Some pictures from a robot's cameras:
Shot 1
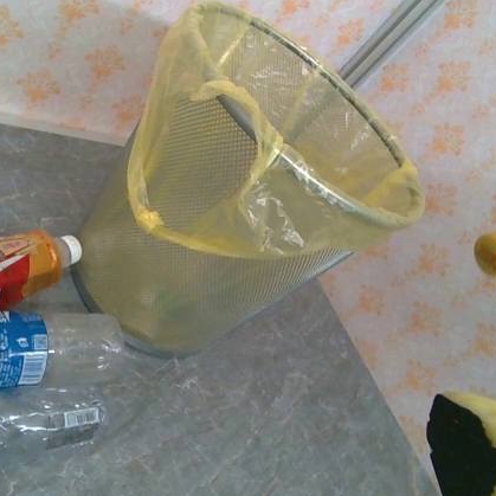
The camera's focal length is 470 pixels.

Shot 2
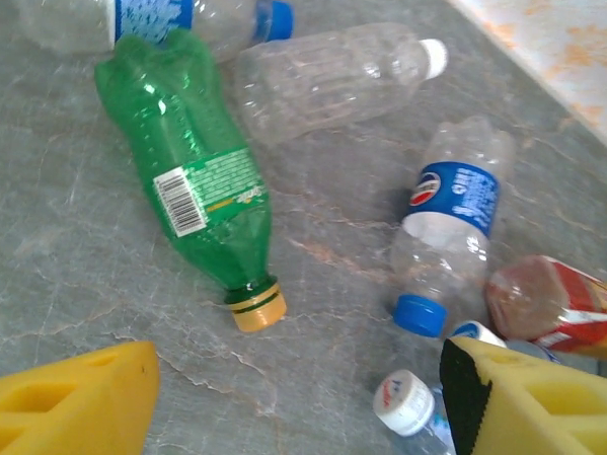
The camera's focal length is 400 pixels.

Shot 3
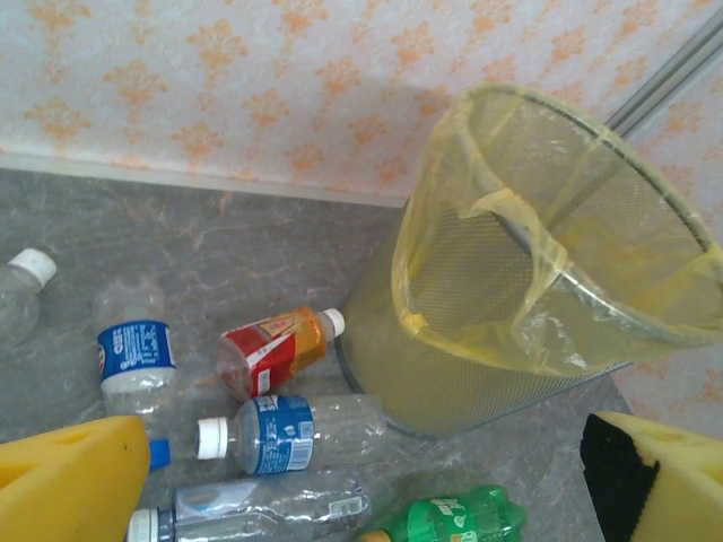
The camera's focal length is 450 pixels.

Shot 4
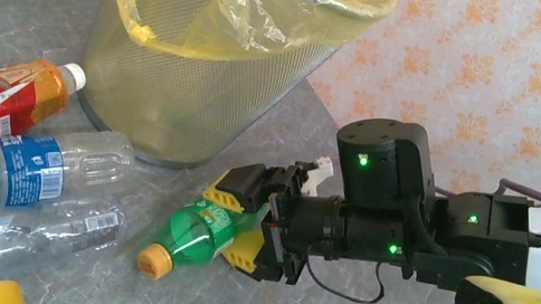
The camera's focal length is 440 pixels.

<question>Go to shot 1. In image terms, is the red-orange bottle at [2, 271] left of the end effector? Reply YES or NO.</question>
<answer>YES</answer>
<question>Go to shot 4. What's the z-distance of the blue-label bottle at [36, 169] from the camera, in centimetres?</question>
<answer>Roughly 36.4 centimeters from the viewpoint.</answer>
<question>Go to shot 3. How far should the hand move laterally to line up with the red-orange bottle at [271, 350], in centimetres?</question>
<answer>Probably 8.0 centimeters to the left.</answer>
